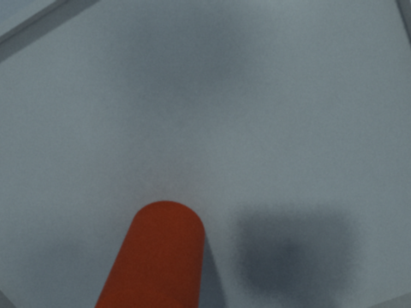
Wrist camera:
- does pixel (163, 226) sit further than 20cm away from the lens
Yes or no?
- No
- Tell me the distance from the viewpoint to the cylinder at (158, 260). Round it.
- Roughly 12cm
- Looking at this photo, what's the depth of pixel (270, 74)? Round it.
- Roughly 14cm
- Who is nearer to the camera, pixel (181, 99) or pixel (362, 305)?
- Pixel (181, 99)
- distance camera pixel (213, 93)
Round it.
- Roughly 14cm
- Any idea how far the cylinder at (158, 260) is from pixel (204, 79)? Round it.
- Roughly 7cm
